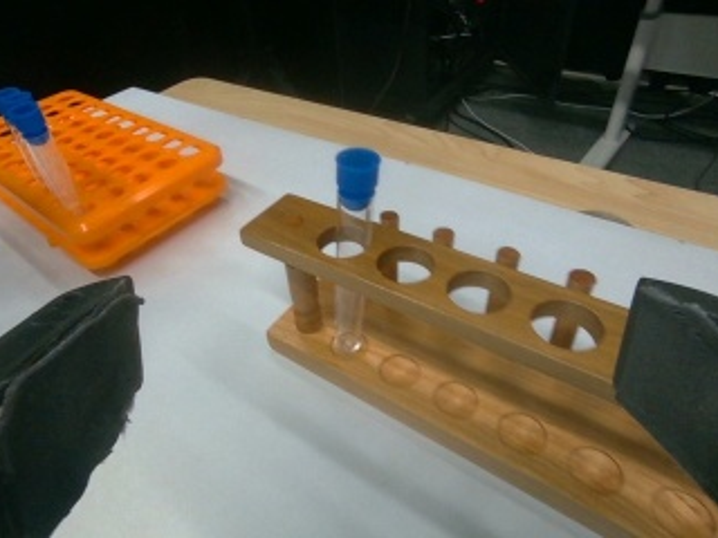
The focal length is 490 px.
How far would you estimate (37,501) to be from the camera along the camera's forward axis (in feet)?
0.192

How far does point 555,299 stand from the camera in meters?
0.174

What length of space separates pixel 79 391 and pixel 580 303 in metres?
0.157

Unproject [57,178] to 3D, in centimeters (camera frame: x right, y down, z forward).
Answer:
(-18.2, -5.5, 28.1)

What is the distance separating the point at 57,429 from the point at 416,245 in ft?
0.508

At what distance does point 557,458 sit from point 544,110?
6.175 feet

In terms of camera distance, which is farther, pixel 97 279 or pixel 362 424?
pixel 97 279

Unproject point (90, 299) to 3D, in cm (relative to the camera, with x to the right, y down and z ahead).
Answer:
(-4.2, 0.5, 7.3)

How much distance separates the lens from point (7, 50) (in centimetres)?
99.1

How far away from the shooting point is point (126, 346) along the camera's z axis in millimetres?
76

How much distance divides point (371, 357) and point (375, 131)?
0.318m

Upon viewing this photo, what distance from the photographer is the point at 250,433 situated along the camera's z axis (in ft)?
0.768

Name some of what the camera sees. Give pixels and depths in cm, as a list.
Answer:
- wooden tube rack (481, 362): 24.1 cm

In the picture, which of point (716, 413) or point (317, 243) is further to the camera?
point (317, 243)

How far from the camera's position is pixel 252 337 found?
280 millimetres

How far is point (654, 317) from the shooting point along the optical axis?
0.080m

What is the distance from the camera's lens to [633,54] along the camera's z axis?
1407 mm

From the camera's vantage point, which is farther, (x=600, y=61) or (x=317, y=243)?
(x=600, y=61)
